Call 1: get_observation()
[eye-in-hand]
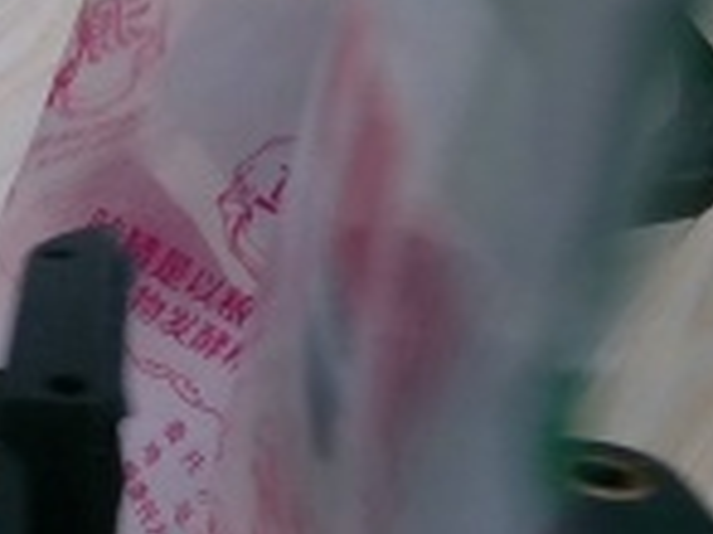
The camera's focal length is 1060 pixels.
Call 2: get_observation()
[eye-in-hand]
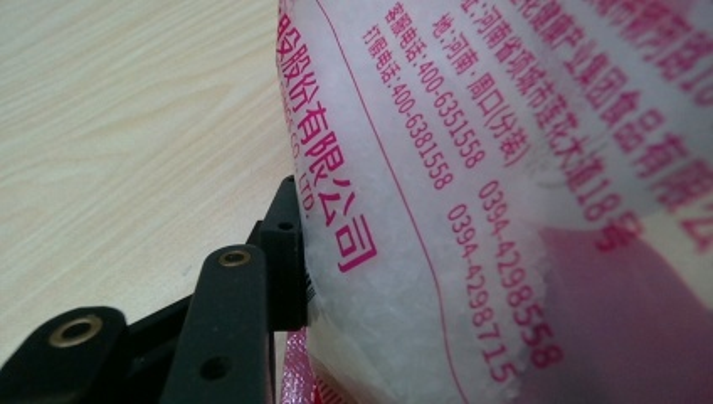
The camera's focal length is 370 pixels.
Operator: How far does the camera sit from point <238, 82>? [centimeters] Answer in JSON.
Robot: {"value_cm": 18}
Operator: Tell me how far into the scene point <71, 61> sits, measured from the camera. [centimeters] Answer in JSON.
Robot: {"value_cm": 19}
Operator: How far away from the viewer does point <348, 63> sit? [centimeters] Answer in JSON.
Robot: {"value_cm": 7}
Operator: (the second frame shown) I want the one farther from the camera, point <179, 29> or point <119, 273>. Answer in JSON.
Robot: {"value": "point <179, 29>"}
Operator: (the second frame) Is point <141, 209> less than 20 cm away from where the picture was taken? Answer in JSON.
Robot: {"value": true}
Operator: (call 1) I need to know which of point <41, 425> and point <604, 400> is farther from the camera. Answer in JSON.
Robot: {"value": "point <604, 400>"}
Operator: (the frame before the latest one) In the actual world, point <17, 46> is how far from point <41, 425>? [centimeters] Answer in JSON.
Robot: {"value_cm": 25}
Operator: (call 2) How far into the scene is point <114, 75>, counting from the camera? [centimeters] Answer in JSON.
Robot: {"value_cm": 19}
